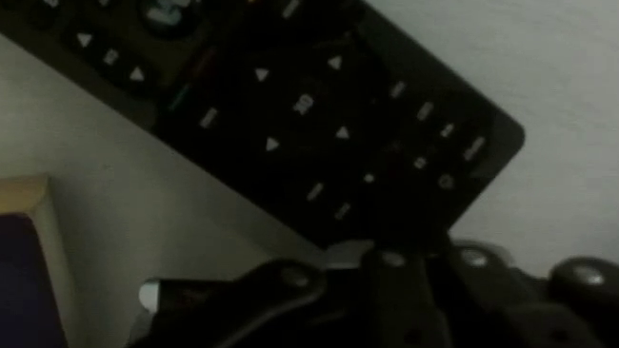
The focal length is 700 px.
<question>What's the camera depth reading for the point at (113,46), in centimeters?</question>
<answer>15.4 cm</answer>
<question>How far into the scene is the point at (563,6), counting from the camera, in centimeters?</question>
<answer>18.9 cm</answer>
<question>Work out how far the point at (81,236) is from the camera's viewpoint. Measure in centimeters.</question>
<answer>19.8 cm</answer>
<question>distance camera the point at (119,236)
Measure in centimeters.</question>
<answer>19.9 cm</answer>
